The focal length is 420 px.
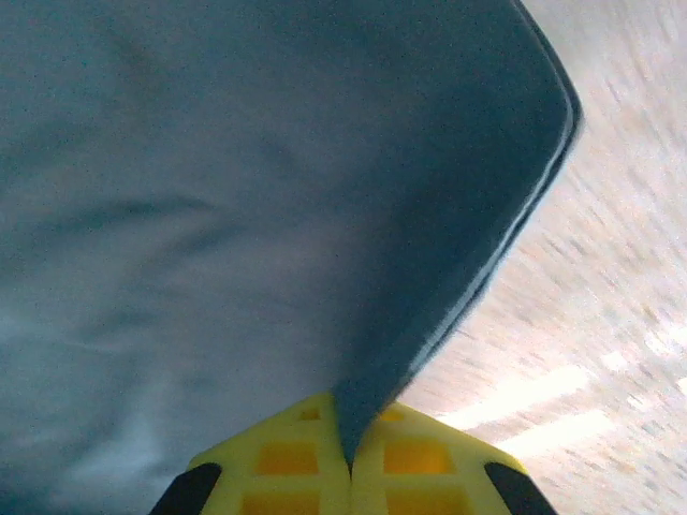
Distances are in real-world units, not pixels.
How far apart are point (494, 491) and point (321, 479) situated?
0.078 feet

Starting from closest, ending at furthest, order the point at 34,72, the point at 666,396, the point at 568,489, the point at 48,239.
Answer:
the point at 666,396
the point at 568,489
the point at 34,72
the point at 48,239

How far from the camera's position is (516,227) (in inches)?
6.08

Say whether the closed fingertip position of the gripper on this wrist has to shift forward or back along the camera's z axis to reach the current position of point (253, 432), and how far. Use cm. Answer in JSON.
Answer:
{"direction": "back", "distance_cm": 2.1}

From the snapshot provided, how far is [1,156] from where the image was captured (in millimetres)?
211

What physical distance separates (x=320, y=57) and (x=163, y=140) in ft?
0.271

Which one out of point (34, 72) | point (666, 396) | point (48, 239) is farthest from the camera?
point (48, 239)

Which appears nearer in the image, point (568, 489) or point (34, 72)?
point (568, 489)

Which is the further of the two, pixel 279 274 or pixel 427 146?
pixel 279 274

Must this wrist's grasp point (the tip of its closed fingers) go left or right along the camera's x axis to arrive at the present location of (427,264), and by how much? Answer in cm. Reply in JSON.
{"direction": "right", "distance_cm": 3.2}

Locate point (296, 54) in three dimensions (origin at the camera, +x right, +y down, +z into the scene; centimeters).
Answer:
(-1.9, -8.3, 16.6)

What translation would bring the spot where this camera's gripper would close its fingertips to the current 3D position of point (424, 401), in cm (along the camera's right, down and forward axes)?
(3.3, 2.7, 9.1)

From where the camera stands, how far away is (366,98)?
0.163 m

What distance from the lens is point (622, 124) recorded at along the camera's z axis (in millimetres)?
136

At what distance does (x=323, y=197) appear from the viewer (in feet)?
0.583

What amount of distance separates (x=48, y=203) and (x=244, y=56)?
0.130 meters

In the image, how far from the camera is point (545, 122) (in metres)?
0.144

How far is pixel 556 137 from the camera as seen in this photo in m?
0.143

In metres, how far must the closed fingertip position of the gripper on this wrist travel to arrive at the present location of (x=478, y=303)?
0.091

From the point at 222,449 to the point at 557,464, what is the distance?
0.157 m

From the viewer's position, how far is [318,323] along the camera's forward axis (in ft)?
0.627

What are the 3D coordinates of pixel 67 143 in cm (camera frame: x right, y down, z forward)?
(-13.6, -5.8, 20.3)

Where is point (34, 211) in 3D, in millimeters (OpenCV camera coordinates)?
(-162, -26, 216)

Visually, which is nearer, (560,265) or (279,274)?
(560,265)

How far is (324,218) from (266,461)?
123 mm

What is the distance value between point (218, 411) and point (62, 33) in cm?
19.7

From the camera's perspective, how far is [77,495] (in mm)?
267
